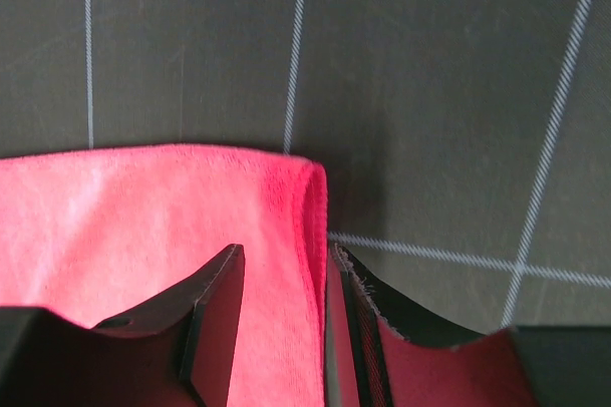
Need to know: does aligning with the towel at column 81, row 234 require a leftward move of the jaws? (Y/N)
Y

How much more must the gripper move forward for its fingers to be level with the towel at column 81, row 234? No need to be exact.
4 centimetres

